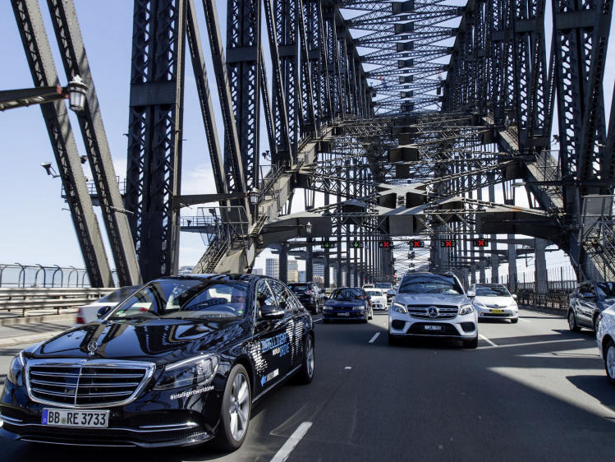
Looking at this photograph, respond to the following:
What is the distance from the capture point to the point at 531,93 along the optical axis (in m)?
33.9

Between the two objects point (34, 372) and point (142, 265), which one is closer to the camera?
point (34, 372)

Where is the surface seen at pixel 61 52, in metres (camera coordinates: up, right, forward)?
(5.23, -7.19, 16.50)

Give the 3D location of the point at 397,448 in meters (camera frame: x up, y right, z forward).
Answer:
(-1.84, 0.76, 4.93)

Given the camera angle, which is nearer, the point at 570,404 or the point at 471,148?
the point at 570,404

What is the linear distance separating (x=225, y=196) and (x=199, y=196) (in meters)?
1.15

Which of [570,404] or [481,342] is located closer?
[570,404]

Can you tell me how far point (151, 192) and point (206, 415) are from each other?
17103 millimetres

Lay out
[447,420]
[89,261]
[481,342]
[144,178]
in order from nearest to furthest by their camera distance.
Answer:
[447,420], [481,342], [89,261], [144,178]

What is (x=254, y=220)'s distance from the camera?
105 feet

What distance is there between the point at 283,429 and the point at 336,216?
32968mm

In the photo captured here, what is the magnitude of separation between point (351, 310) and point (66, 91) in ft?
41.0

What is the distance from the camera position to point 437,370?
31.0 ft

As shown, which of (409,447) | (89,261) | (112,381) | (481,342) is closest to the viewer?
(112,381)

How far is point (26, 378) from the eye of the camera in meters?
4.24

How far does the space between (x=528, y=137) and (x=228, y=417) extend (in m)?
36.1

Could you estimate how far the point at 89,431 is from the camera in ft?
13.1

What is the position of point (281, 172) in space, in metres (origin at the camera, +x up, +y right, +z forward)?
(4.08, -1.85, 40.05)

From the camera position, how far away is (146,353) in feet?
14.2

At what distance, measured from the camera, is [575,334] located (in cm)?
1646

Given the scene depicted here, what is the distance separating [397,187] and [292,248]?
3032 centimetres

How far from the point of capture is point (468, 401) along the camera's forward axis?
274 inches

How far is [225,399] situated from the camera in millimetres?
4499
